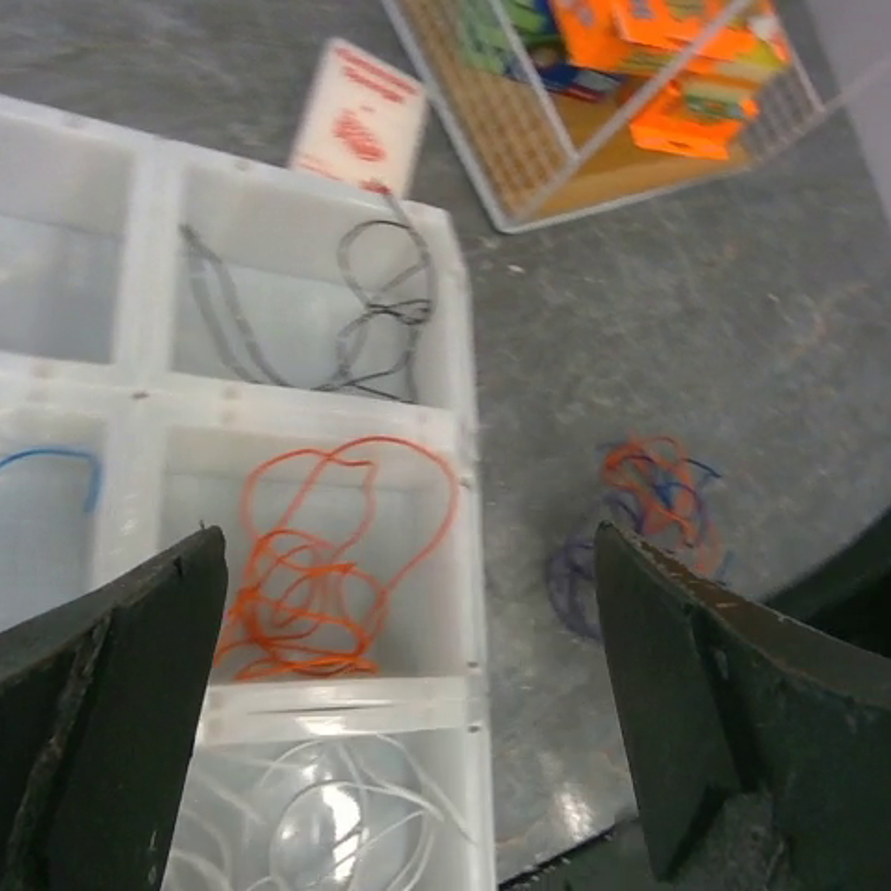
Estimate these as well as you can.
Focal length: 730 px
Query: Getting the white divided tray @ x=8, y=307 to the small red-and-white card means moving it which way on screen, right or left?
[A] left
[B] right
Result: B
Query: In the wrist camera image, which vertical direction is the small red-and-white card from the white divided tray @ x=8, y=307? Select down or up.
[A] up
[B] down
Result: A
